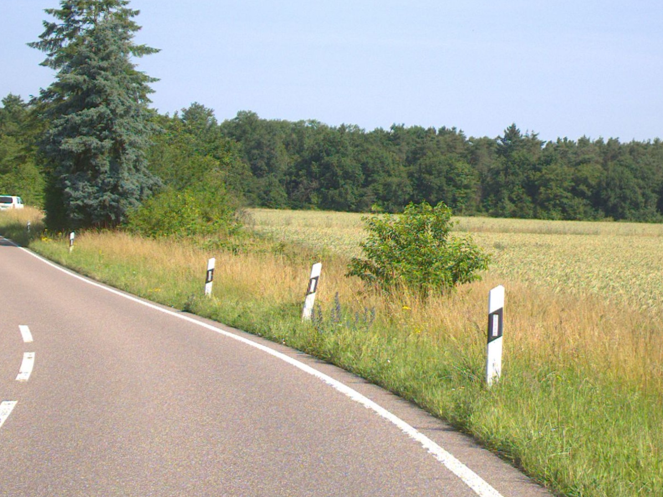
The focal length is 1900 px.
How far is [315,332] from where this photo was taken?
23.4 meters

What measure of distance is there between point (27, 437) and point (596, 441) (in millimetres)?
4056

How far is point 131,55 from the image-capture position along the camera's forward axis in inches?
3114

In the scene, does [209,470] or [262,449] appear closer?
[209,470]

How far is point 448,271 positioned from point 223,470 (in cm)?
1742

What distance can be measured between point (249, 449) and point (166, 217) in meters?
57.0

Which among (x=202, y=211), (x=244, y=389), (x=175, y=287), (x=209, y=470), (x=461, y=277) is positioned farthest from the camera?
(x=202, y=211)

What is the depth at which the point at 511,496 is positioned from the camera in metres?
10.3

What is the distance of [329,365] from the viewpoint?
1971 centimetres

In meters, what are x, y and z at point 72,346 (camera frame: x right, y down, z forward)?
(-3.09, 1.17, 22.77)

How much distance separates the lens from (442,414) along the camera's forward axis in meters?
14.7

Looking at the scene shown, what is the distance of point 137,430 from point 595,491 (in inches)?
188

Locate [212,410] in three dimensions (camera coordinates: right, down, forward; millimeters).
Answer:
(-951, 1287, 15233)

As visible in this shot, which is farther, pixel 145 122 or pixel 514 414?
pixel 145 122

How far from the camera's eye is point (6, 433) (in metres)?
13.6

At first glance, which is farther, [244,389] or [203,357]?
[203,357]

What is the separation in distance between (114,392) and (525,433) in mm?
5509

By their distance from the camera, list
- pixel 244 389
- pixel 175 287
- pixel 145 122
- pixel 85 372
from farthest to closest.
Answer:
pixel 145 122 → pixel 175 287 → pixel 85 372 → pixel 244 389

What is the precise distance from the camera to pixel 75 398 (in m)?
16.2

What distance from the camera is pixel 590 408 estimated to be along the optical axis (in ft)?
43.4

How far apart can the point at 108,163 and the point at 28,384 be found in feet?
202

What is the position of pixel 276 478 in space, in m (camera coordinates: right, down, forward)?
(-0.32, 1.35, 11.27)

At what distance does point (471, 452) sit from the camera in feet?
40.5
